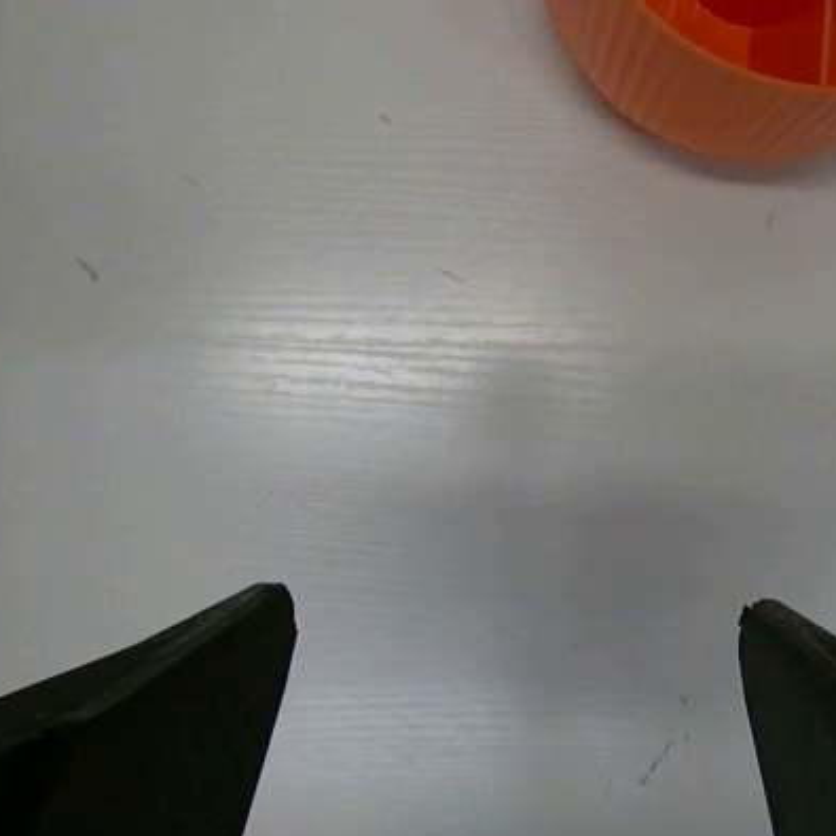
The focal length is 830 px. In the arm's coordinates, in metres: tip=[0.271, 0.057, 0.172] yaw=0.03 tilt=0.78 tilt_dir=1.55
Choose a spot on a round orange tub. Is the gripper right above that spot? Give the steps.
Round orange tub: pixel (735, 79)
Going straight down, the gripper lands at: (508, 513)
Error right in the image ≈ 0.056 m
Error up in the image ≈ 0.119 m
Image right, in the arm's axes = (cos(yaw), sin(yaw)) = (cos(0.03), sin(0.03)) = (1.000, 0.030)
Image up, in the arm's axes = (-sin(yaw), cos(yaw)) = (-0.030, 1.000)
Move = error right × image right + error up × image up = 0.056 × (1.000, 0.030) + 0.119 × (-0.030, 1.000) = (0.052, 0.121) m
New position = tip + move = (0.271, 0.057) + (0.052, 0.121) = (0.323, 0.178) m
Length of the move = √(0.052² + 0.121²) = 0.132 m
Lined up (within 0.02 m)? 0.132 ≥ 0.02, so no
